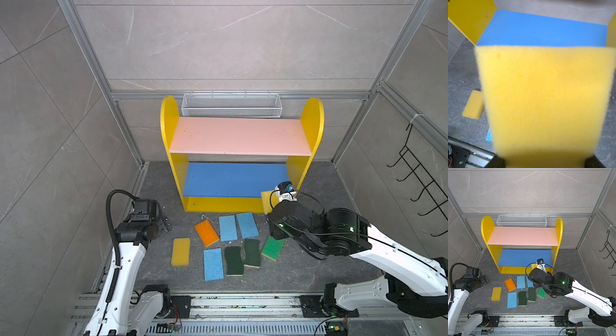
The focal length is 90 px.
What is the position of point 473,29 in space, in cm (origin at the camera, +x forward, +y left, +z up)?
(39.2, 21.6, 19.3)

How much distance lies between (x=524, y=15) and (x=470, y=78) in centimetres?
40.3

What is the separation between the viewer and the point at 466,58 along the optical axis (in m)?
0.60

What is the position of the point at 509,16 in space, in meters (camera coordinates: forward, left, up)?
(0.439, 0.098, 0.283)

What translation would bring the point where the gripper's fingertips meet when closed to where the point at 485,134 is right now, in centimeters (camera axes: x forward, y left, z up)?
(34.0, 20.7, -15.3)

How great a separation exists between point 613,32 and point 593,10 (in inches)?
11.93

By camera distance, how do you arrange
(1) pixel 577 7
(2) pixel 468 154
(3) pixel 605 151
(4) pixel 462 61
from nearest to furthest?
(3) pixel 605 151
(2) pixel 468 154
(1) pixel 577 7
(4) pixel 462 61

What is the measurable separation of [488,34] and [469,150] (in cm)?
45.2

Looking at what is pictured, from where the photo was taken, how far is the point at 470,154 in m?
0.42

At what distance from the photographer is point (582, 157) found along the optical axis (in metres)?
0.06

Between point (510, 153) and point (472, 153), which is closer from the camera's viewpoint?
point (510, 153)

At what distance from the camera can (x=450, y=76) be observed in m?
0.58

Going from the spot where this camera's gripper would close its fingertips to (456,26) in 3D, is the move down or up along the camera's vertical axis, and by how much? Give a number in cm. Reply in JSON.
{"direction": "up", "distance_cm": 22.4}

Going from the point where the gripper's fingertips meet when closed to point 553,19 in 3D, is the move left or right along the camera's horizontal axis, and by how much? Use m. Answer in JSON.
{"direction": "right", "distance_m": 0.078}

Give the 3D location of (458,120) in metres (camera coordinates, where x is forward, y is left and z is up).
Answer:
(0.482, 0.330, -0.156)

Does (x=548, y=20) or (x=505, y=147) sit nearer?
(x=505, y=147)

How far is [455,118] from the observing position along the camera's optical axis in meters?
0.49

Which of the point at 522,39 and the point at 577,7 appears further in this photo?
the point at 577,7

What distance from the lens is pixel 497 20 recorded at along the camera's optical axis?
1.446 ft

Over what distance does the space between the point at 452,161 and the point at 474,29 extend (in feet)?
1.59

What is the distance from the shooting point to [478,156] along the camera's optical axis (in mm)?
410

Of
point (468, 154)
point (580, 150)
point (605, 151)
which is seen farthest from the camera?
point (468, 154)

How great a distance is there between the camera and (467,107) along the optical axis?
18.33 inches

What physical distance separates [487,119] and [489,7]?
0.46 meters

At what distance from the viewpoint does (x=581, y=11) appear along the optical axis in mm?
494

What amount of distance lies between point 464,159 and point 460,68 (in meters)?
0.42

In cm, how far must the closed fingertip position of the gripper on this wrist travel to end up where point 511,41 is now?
36.9
